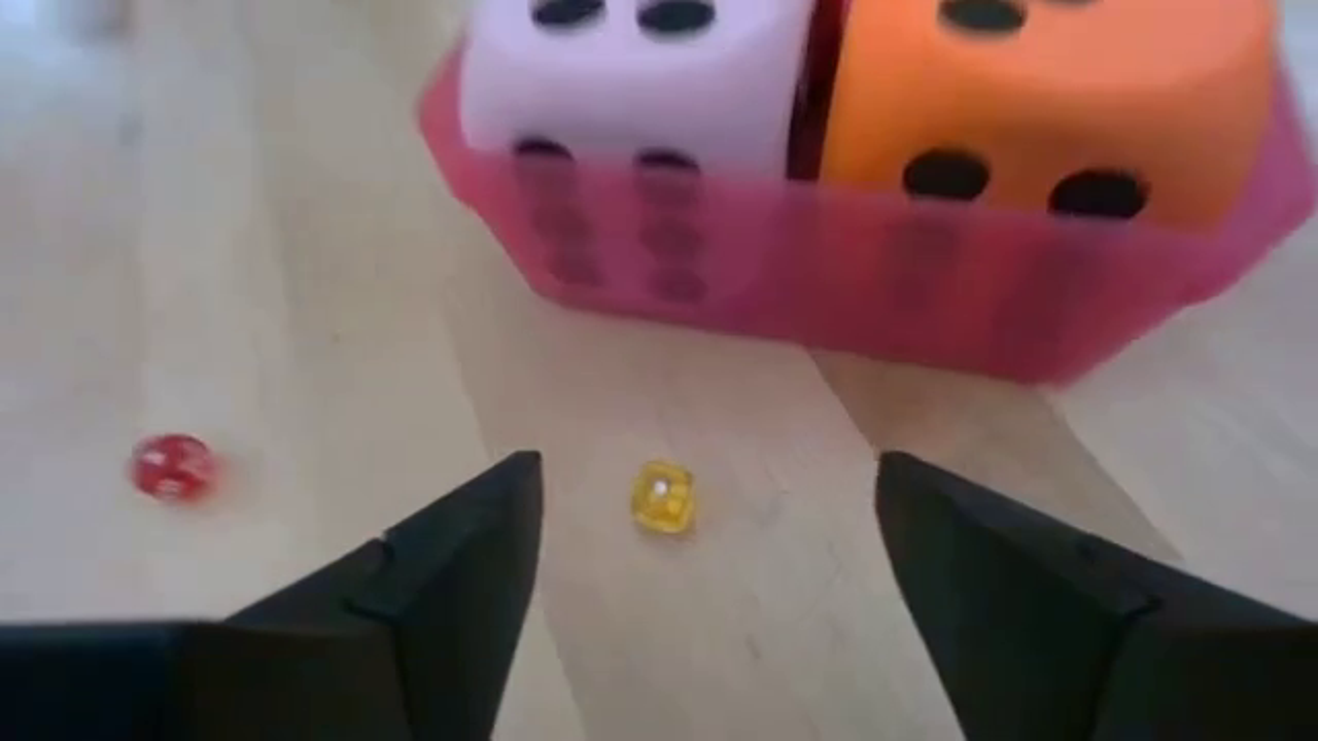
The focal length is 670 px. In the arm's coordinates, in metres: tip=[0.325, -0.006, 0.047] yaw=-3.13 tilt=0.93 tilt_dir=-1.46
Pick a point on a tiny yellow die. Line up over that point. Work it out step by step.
Tiny yellow die: at (660, 497)
Spot straight below the gripper: (734, 585)
Gap right in the image ≈ -0.018 m
Gap up in the image ≈ 0.020 m
Image right, in the arm's axes = (cos(yaw), sin(yaw)) = (cos(-3.13), sin(-3.13)) = (-1.000, -0.012)
Image up, in the arm's axes = (-sin(yaw), cos(yaw)) = (0.012, -1.000)
Move = gap right * image right + gap up * image up = -0.018 * (-1.000, -0.012) + 0.020 * (0.012, -1.000) = (0.018, -0.020) m
Goal = tip + move = (0.325, -0.006) + (0.018, -0.020) = (0.343, -0.026) m
Length of the move = sqrt(0.018^2 + (-0.020)^2) = 0.027 m
Already lined up (within 0.02 m)? 0.027 >= 0.02, so no
